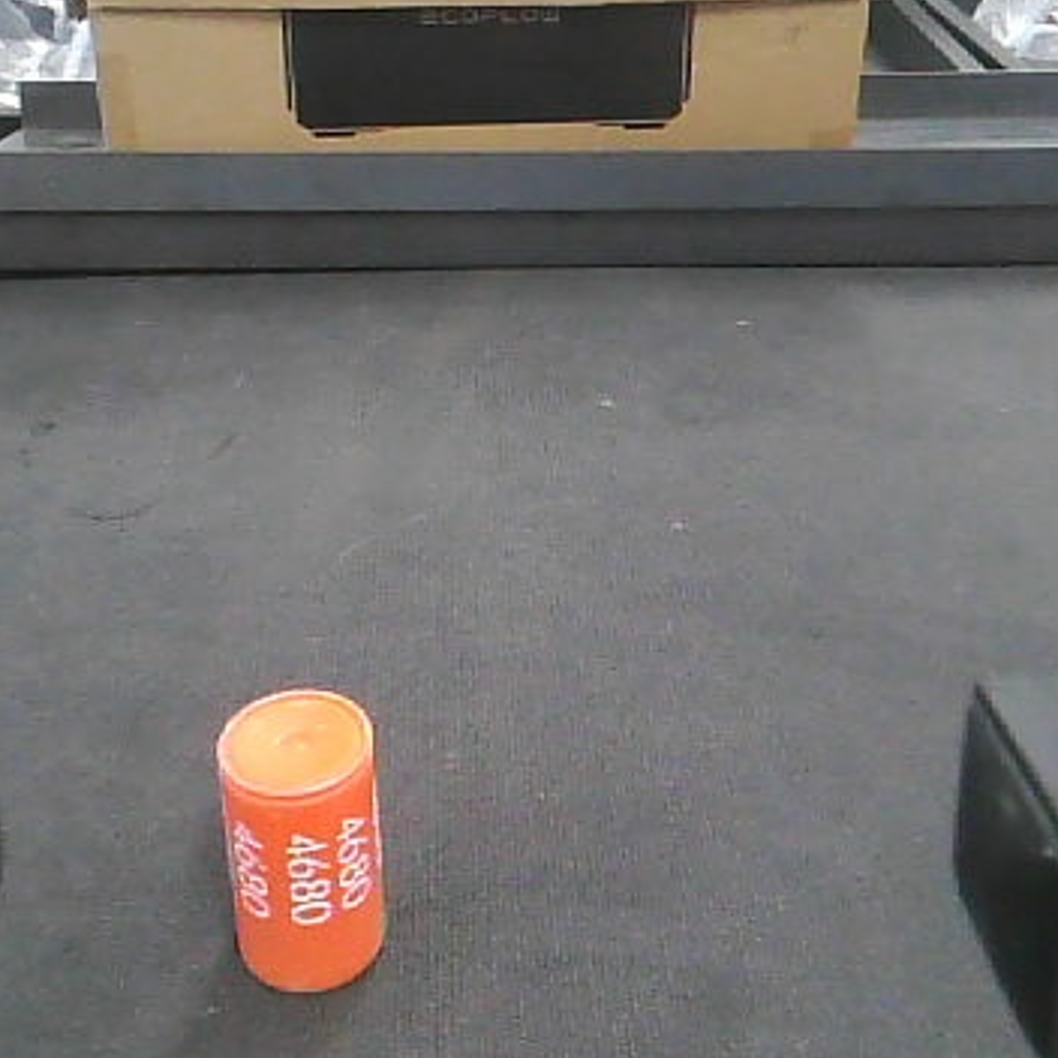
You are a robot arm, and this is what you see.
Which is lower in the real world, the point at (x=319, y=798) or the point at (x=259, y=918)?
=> Of the point at (x=319, y=798) and the point at (x=259, y=918), the point at (x=259, y=918) is lower.
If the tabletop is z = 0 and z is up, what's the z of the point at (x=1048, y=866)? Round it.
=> Measured up from the tabletop, the point at (x=1048, y=866) is at 12 inches.
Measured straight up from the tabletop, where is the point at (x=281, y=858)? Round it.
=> Measured up from the tabletop, the point at (x=281, y=858) is at 2 inches.
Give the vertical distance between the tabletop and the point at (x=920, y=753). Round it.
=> Relative to the tabletop, the height of the point at (x=920, y=753) is 0 inches.
